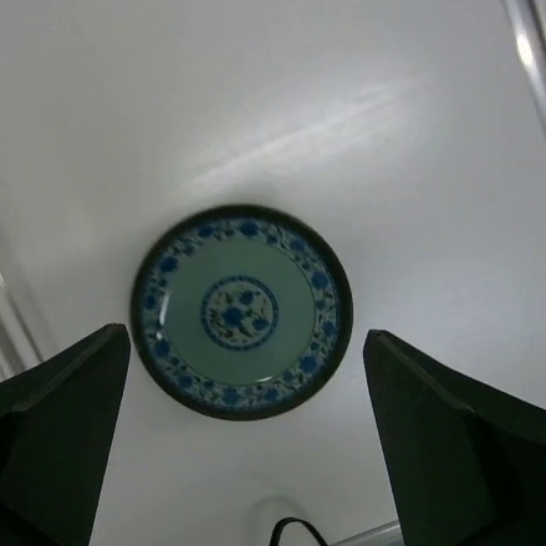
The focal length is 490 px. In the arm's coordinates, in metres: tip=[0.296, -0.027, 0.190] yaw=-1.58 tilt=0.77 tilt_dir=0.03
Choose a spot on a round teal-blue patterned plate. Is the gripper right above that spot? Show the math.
Round teal-blue patterned plate: at (244, 302)
Spot straight below the gripper: (254, 276)
Offset right in the image ≈ -0.007 m
Offset up in the image ≈ -0.019 m
Image right, in the arm's axes = (cos(yaw), sin(yaw)) = (cos(-1.58), sin(-1.58)) = (-0.009, -1.000)
Image up, in the arm's axes = (-sin(yaw), cos(yaw)) = (1.000, -0.009)
Move = offset right × image right + offset up × image up = -0.007 × (-0.009, -1.000) + (-0.019) × (1.000, -0.009) = (-0.019, 0.007) m
Goal = tip + move = (0.296, -0.027) + (-0.019, 0.007) = (0.277, -0.020) m
Length of the move = √((-0.019)² + 0.007²) = 0.02025 m
Lined up (within 0.02 m)? 0.02025 ≥ 0.02, so no
